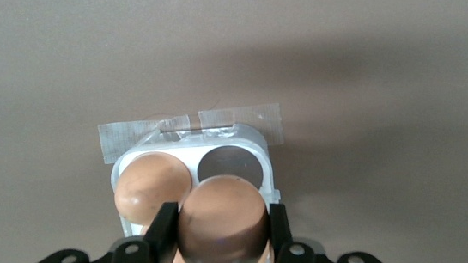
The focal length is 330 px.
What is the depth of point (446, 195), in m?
0.244
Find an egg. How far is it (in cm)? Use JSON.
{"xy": [155, 179], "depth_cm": 19.7}
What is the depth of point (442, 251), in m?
0.256
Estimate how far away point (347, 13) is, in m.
0.213
